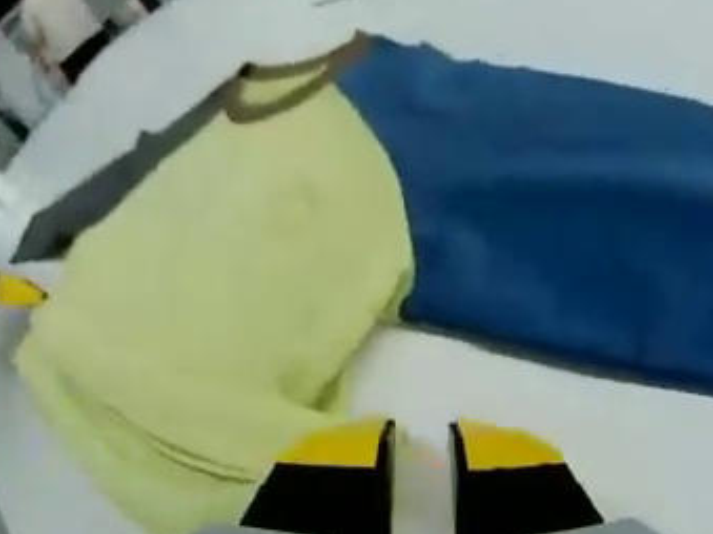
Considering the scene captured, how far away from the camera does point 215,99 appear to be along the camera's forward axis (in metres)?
0.365

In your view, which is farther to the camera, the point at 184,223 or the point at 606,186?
the point at 184,223

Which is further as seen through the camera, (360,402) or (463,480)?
(360,402)

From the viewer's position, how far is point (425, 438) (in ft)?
0.444

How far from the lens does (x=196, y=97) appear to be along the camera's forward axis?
0.414m

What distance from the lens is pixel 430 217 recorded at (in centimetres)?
17.7

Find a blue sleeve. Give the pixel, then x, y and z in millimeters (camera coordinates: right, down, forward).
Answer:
(705, 244), at (113, -5, 113)

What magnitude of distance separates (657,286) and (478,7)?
23.6cm

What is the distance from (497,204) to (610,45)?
0.120 meters

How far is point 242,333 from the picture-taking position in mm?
195

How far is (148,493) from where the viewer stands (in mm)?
174

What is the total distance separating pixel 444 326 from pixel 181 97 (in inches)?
16.56

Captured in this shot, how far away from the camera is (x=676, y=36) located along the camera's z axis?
163 millimetres

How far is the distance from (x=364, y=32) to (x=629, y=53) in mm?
184

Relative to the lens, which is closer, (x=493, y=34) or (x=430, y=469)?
(x=430, y=469)

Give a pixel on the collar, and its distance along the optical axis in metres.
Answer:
(282, 87), 0.311 metres

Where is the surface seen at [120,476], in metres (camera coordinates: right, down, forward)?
(-0.124, 0.108, 0.189)

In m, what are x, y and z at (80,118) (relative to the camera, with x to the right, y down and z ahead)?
(-0.597, -0.291, 0.780)

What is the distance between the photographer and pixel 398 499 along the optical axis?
12.8 centimetres
